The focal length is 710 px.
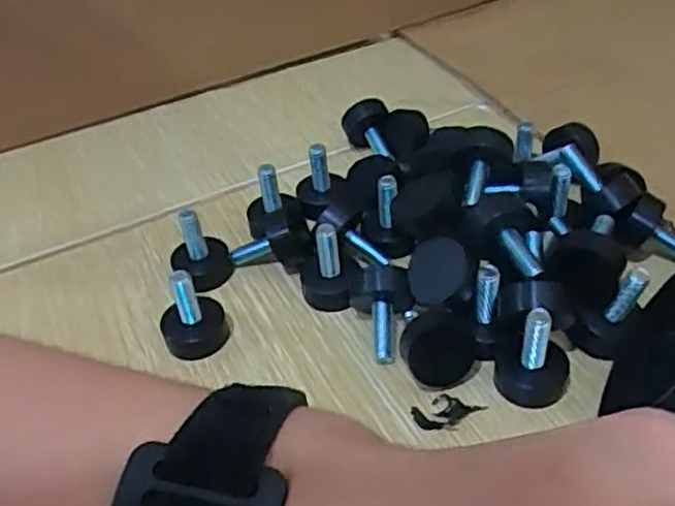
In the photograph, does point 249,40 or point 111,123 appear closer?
point 111,123

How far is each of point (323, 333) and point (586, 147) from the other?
148mm

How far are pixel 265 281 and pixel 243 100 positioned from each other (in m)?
0.165

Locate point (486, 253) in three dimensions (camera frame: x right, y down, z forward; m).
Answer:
(0.053, 0.000, 0.251)

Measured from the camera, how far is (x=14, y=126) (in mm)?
390

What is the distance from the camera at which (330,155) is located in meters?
0.372

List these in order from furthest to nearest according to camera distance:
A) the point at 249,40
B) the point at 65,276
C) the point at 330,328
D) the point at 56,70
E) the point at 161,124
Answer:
the point at 249,40 → the point at 161,124 → the point at 56,70 → the point at 65,276 → the point at 330,328

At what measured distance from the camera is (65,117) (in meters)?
0.395

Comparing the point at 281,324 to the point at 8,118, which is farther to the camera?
the point at 8,118

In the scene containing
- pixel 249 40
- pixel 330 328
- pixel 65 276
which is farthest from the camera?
pixel 249 40

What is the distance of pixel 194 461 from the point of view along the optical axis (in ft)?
0.514

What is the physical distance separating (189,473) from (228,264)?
15.7cm

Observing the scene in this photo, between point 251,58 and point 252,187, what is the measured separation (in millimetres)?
182

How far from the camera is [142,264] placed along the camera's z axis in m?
0.316

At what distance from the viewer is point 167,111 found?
42.2 centimetres

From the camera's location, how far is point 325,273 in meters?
0.283

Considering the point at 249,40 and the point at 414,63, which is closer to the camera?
the point at 414,63

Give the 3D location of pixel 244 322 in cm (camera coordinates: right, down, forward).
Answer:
(-3.7, 2.8, 28.5)

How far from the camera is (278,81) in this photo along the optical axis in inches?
17.43

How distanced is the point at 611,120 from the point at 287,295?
20.0 cm

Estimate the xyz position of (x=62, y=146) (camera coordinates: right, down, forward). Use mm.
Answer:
(-155, -60, 402)

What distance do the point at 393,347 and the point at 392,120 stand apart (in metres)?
0.140

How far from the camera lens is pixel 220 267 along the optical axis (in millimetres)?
302
